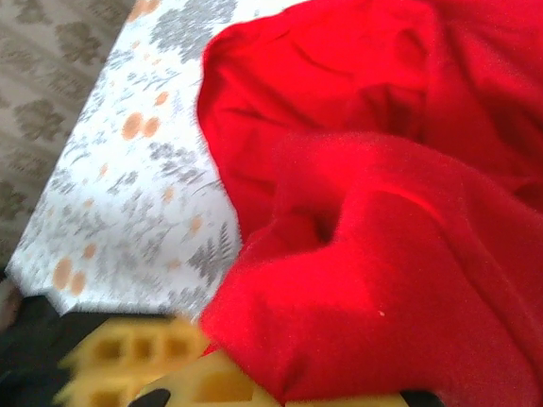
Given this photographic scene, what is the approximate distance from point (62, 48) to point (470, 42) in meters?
0.600

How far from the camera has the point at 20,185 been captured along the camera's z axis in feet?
1.939

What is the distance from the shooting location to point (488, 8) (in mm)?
254

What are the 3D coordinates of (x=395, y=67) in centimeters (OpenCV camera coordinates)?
(8.4, -9.3, 24.9)

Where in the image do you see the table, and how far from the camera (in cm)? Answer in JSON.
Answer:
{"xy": [144, 187], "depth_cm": 41.8}

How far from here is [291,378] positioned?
65 mm

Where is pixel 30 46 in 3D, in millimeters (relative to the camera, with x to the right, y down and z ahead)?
(-361, -235, 555)

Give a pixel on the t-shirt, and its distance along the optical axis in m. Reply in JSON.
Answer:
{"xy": [398, 262], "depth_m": 0.073}

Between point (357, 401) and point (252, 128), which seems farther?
point (252, 128)

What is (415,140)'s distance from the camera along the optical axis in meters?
0.219

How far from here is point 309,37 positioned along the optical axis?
13.04 inches

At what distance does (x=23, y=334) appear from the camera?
125mm

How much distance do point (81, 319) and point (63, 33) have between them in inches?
23.79

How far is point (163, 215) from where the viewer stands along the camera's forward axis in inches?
15.19

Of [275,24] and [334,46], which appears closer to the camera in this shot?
[334,46]

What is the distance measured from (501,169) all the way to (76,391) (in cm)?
20.7

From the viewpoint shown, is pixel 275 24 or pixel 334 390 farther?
pixel 275 24

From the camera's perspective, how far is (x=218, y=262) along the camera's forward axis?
327 mm

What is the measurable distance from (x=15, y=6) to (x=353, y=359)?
67.4 centimetres
